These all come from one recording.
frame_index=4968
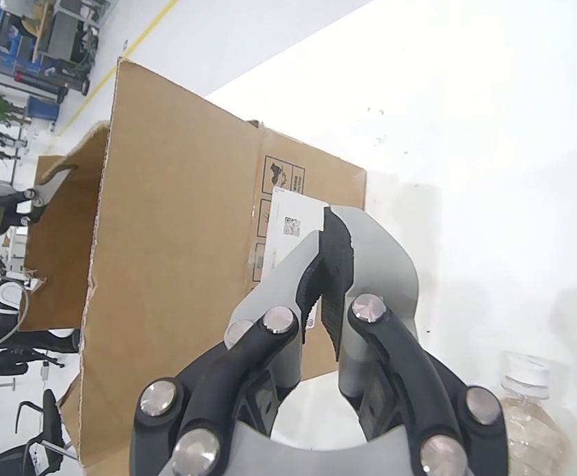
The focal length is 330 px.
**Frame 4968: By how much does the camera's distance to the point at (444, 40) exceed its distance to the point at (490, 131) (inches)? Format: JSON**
{"estimate_in": 1.7}

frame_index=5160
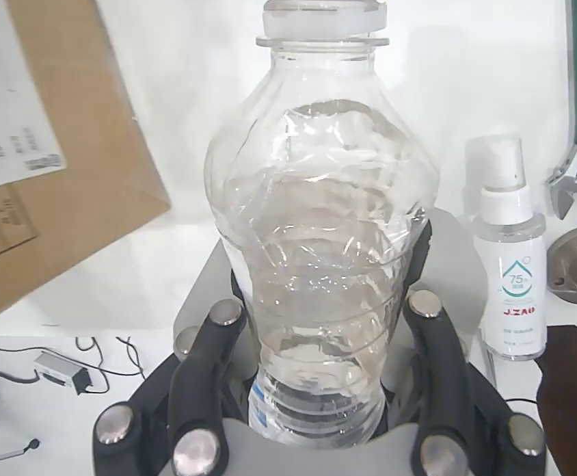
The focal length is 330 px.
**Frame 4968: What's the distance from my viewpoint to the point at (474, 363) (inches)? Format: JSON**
{"estimate_in": 10.8}

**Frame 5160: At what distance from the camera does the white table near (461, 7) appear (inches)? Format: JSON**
{"estimate_in": 6.2}

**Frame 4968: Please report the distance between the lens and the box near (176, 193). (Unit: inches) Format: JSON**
{"estimate_in": 8.6}

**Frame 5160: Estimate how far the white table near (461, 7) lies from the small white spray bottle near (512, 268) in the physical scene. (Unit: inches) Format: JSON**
{"estimate_in": 5.8}

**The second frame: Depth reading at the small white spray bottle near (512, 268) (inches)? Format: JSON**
{"estimate_in": 6.8}

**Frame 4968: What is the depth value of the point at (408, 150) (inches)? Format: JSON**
{"estimate_in": 13.6}

